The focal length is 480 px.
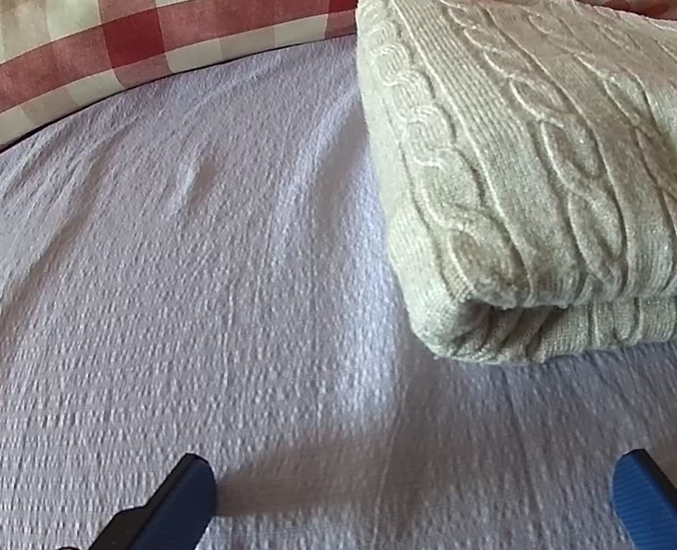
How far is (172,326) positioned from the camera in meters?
0.150

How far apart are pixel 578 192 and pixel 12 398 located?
0.195 metres

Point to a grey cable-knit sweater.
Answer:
[612,162]

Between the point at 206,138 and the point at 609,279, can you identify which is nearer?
the point at 609,279

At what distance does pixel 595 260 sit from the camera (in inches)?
3.99

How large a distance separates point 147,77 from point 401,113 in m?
0.218

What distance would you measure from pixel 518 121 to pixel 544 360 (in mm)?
65

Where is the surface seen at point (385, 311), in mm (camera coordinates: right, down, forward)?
(14, 11, 142)

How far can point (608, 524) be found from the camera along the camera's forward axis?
93 millimetres

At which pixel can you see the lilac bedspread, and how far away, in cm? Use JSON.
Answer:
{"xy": [148, 301], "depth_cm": 15.8}

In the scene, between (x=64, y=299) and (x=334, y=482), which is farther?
(x=64, y=299)

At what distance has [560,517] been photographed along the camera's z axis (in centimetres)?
9.7

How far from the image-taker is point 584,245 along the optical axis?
3.99 inches

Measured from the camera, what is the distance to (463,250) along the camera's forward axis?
4.15 inches

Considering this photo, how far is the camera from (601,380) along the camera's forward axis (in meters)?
0.119

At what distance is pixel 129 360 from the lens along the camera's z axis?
143 mm

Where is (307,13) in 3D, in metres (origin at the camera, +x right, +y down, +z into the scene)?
(-0.025, -0.163, 0.268)

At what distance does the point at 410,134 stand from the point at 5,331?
177mm

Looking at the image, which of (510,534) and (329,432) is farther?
(329,432)
